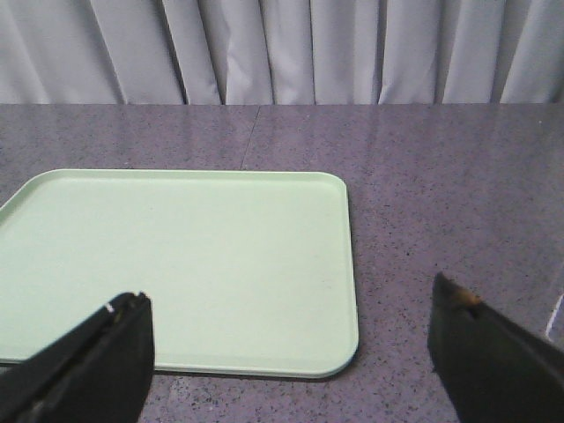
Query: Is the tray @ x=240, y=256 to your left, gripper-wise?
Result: Yes.
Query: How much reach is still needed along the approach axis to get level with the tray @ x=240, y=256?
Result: Projected onto the approach axis, the distance from the fingertips to the tray @ x=240, y=256 comes to 27.1 cm.
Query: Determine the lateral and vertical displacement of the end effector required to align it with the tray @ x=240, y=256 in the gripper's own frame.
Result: To line the gripper up with the tray @ x=240, y=256 in its own frame, it should move 4.2 cm to the left and 12.3 cm down.
